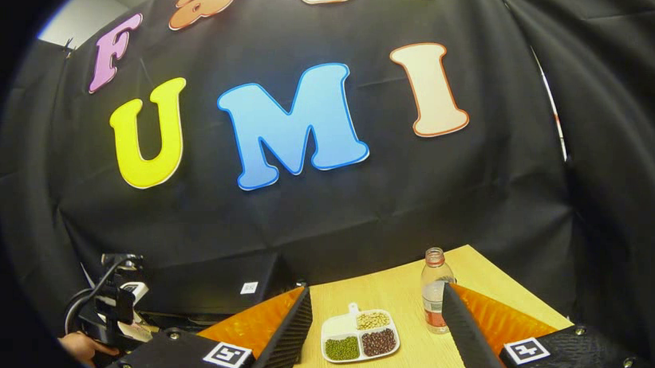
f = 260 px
Locate the bottle and estimate the distance from the camera (cm). Answer: 432,299, 36.3 cm
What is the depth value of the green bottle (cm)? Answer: green bottle not visible
Depth reading at the dish (cm)? Answer: 42.5 cm
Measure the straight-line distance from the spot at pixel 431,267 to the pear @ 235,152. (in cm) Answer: not found
